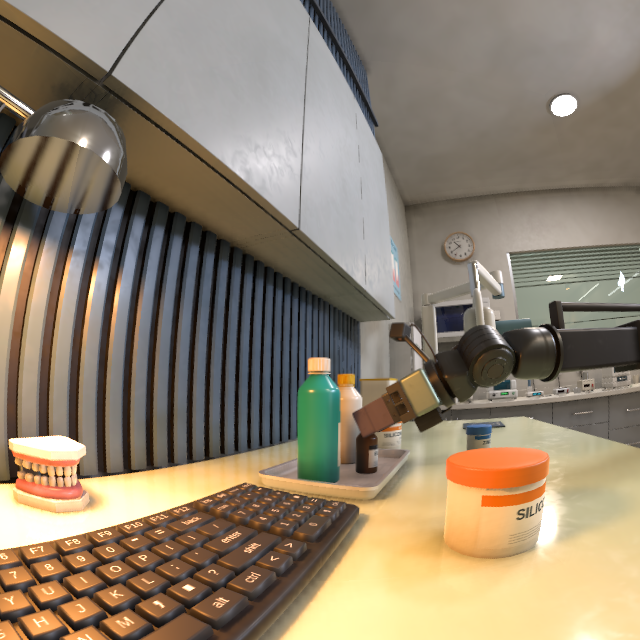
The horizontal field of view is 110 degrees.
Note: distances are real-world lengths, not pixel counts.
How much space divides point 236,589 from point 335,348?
976mm

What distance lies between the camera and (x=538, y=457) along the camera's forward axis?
0.19m

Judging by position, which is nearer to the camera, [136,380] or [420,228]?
[136,380]

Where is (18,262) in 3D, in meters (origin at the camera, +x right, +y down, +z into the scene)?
(-0.335, -0.064, 0.258)

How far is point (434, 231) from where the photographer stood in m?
3.06

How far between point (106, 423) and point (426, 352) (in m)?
1.46

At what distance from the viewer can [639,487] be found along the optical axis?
19.8 cm

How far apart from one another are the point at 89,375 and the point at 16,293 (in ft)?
0.45

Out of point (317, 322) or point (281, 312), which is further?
point (317, 322)

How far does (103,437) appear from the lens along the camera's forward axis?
0.35 metres

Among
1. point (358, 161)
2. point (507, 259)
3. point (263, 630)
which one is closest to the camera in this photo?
point (263, 630)

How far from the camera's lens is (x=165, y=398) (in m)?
0.45

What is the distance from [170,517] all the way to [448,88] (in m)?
2.44

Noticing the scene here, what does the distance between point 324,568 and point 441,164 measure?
117.14 inches

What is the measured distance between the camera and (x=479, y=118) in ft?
6.31

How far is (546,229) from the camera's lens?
2579mm

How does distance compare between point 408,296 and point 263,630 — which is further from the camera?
point 408,296

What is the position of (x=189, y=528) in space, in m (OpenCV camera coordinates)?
(-0.092, 0.147, 0.190)

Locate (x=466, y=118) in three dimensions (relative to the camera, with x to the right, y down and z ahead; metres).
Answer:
(1.065, -1.465, 1.947)

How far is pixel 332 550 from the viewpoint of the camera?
0.20 m

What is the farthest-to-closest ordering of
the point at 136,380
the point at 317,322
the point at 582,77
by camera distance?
the point at 582,77
the point at 317,322
the point at 136,380

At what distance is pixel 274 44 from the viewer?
53.9cm

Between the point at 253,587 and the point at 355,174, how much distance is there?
1.06 metres
